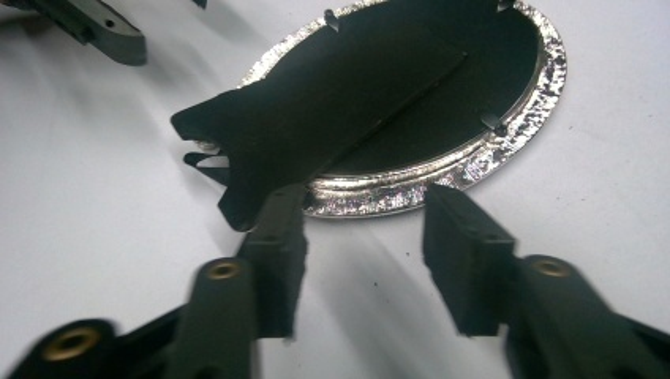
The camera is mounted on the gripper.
Query: How far does the spot at <45, 117> lie from the point of view of this shot, in inches? Format: JSON
Result: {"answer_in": 7.0}
Query: Kindly provide the distance between the spot at <376, 335> and the spot at <531, 168>. Give it in inches. Format: JSON
Result: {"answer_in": 3.6}
Query: How far is the spot at <376, 335> from where the picture was taken, in inches? Format: JSON
Result: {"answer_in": 4.4}
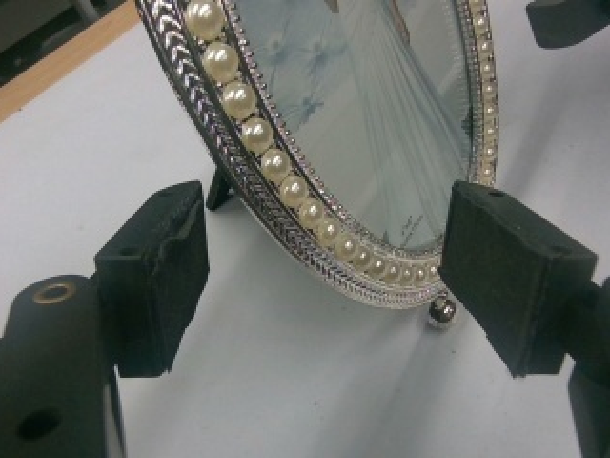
Query: How far does the spot at <151, 88> lie from the point of view of this shot, in inches? Format: JSON
Result: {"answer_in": 11.5}
Query: Kindly provide the distance between the spot at <523, 325> and the spot at <149, 405>. Give it in inches. Format: JSON
Result: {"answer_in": 5.4}
Query: How far is the spot at <10, 136> from where the picture was taken, in inches? Format: JSON
Result: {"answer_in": 11.3}
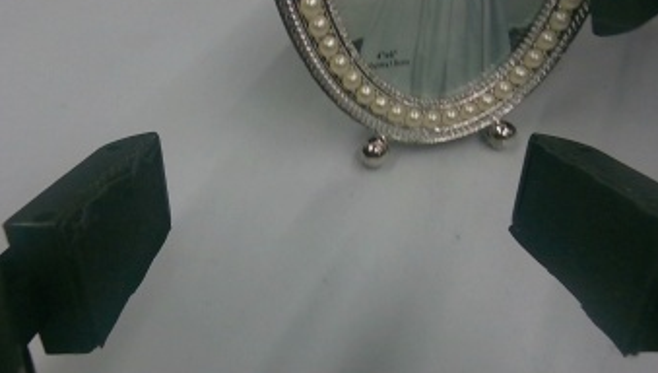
Query: How far does the spot at <482, 119> lie from the point of view of this shot, in inches? Format: JSON
Result: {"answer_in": 7.0}
Query: Kindly provide the distance between the spot at <604, 364> and the spot at <150, 189>. Give it in inches. Format: JSON
Result: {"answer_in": 5.7}
Query: How far is the spot at <150, 189> from where the picture was taken, in inches? Format: JSON
Result: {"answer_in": 3.4}
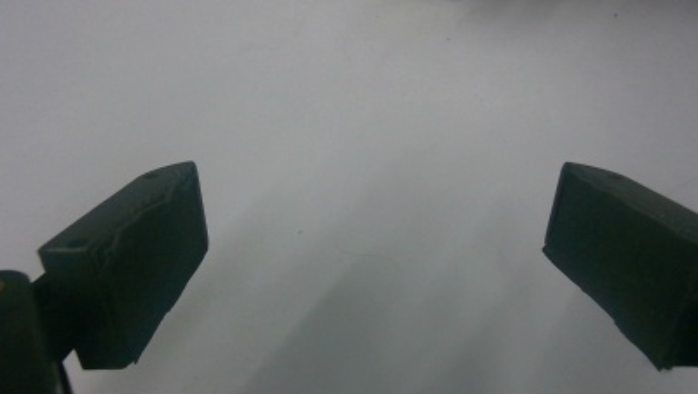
Query: How far does the spot at <248, 47> lie from the point of view of this shot, in inches? Format: JSON
Result: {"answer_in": 8.2}
Query: Kindly provide the distance between the spot at <524, 100> and the spot at <442, 332>. Give it in inches. Format: JSON
Result: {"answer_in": 4.3}
Query: How far is the spot at <442, 332> from where the picture was taken, in inches? Format: JSON
Result: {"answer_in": 4.6}
